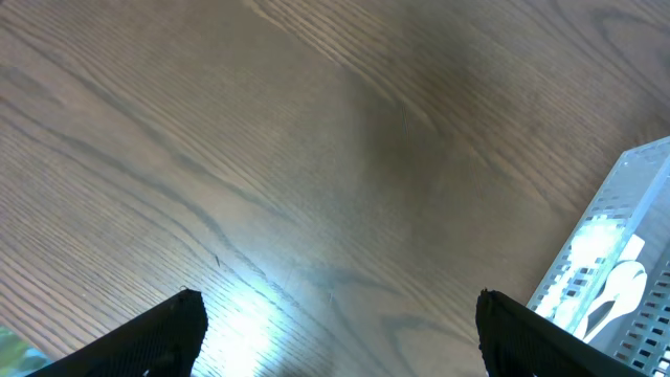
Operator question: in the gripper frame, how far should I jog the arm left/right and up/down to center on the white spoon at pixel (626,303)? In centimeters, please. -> right: 32.2 cm / down: 20.7 cm
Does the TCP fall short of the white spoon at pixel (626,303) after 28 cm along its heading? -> no
